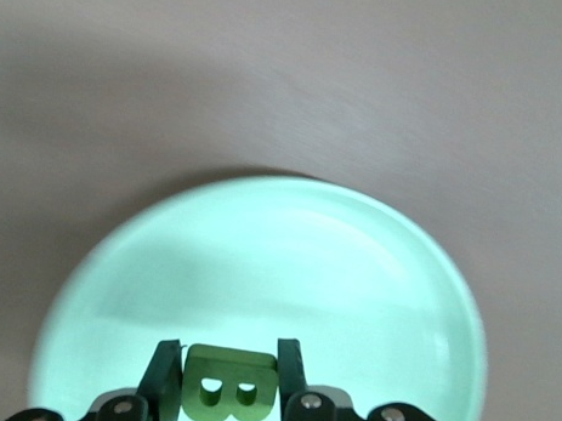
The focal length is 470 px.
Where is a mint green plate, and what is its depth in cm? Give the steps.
Location: (244, 263)
Endpoints: (60, 295), (477, 312)
Apparent size = √((477 − 60)² + (312 − 295)²) = 417 px
Physical size ≈ 17.8 cm
Distance = focal length × physical size / apparent size = 470 × 17.8 / 417 = 20.1 cm
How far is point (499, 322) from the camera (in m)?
0.24
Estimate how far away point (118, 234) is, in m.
0.18
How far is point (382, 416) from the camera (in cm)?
10.8
